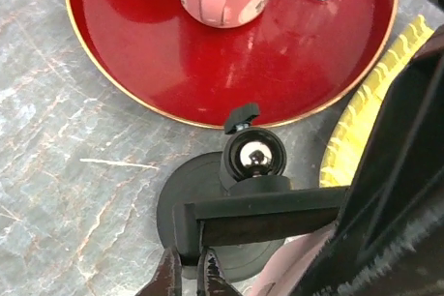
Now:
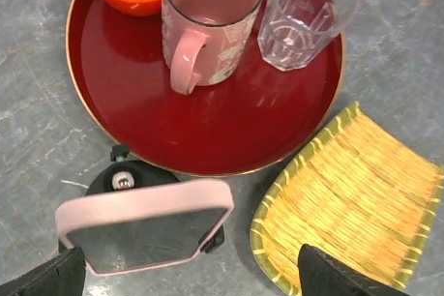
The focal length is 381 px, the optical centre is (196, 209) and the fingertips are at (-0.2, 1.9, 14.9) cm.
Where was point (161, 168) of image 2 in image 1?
[201, 127]
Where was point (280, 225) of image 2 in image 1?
[349, 174]
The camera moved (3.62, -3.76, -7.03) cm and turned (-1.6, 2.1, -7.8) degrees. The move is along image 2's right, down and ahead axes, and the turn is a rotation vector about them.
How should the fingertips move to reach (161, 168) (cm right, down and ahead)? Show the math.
Match in image 1: (201, 127)
Lens distortion: small
Without the rotation = (201, 127) rotated by (1.6, -2.1, 7.8) degrees = (199, 116)
Parallax in y = 116 - 168 = -52 px
Pixels from centre = 116 - 209 = -93 px
Depth = (focal length * move down - pixels from centre * move ahead) / parallax = (381 * (-3.76) - (-93) * (-7.03)) / (-52) = (-1432.56 - 653.79) / (-52) = -2086.35 / (-52) = 40.1 cm
Right of the camera = (x - centre x) * depth / focal length = (161 - 196) * 40.1 / 381 = -3.7 cm
Down from the camera = (y - centre y) * depth / focal length = (168 - 209) * 40.1 / 381 = -4.3 cm
From the fingertips = (right, down, depth) - fingertips = (-3.7, -4.3, 40.1) - (-0.2, 1.9, 14.9) = (-3.5, -6.2, 25.2) cm
Would closing now pinch that exact spot? no
